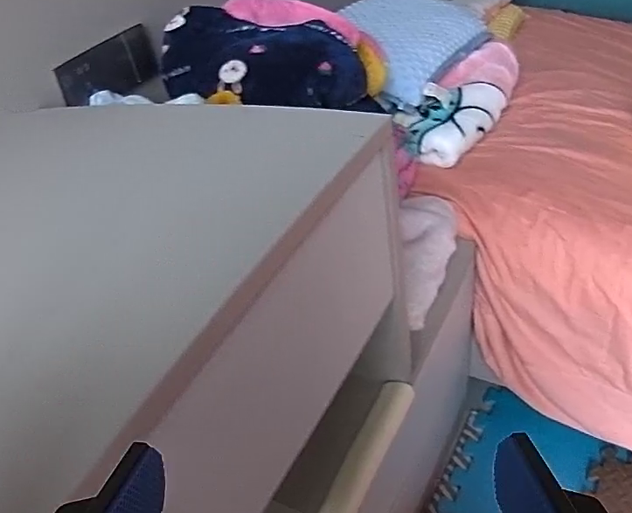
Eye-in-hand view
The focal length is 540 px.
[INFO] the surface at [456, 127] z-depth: 84 centimetres
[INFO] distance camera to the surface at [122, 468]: 10 centimetres
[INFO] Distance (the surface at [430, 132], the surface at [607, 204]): 30 centimetres
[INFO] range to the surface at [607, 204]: 72 centimetres
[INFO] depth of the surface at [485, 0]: 135 centimetres
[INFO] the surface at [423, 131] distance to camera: 82 centimetres
